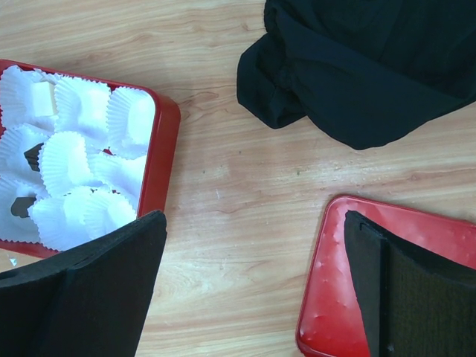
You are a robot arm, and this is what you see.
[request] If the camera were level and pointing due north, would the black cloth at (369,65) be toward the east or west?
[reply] East.
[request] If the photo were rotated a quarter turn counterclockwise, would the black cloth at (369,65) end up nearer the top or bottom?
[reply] Top.
